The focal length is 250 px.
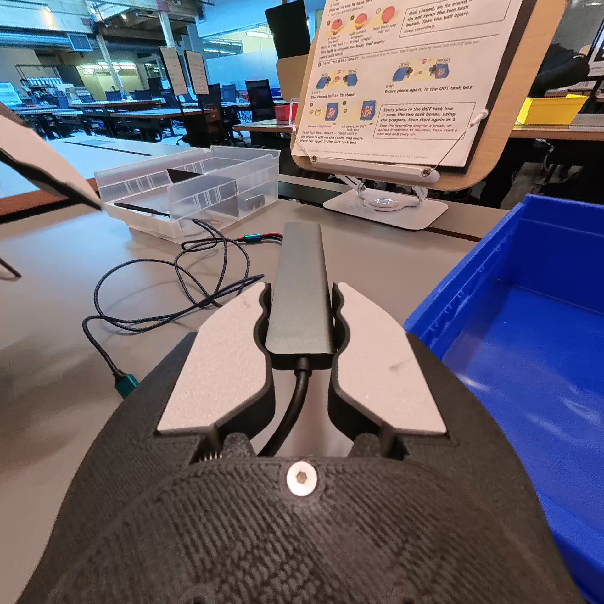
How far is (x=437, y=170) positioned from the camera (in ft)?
1.193

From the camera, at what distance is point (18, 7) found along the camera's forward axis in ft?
14.634

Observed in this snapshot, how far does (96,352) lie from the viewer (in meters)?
0.261

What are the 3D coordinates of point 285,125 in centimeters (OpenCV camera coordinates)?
(-12.8, -134.3, 192.7)

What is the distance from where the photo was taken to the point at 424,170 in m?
0.357

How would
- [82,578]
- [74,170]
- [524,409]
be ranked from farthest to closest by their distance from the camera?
[524,409] > [74,170] > [82,578]

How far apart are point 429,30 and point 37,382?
2.050 feet

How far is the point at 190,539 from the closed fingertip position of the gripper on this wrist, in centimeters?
11.4

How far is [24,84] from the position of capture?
475.1 cm

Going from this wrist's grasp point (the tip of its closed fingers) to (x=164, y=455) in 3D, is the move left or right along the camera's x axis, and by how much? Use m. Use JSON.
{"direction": "left", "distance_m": 0.031}

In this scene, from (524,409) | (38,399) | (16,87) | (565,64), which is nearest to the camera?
(524,409)

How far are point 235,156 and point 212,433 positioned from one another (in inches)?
26.56

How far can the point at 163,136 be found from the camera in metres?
4.929

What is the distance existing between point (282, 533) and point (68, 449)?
236 mm

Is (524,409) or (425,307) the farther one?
(524,409)

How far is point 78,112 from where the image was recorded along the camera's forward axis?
3947mm

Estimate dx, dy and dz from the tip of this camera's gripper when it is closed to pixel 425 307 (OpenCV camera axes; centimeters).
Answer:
(7.1, 1.1, 0.1)

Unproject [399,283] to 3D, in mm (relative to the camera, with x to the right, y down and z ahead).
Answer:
(129, -25, 334)

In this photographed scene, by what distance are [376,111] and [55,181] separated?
1.373ft

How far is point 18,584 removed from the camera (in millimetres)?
137

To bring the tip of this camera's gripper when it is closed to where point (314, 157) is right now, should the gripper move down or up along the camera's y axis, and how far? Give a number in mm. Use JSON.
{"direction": "up", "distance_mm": 244}

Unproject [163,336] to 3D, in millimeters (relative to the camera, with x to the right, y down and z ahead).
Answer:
(-151, 38, 275)

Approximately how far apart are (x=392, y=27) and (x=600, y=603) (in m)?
0.590

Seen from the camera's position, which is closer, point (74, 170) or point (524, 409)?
point (74, 170)

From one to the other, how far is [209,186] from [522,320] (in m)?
0.467

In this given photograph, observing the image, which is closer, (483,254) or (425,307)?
(425,307)

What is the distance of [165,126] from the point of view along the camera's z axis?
120.37 inches
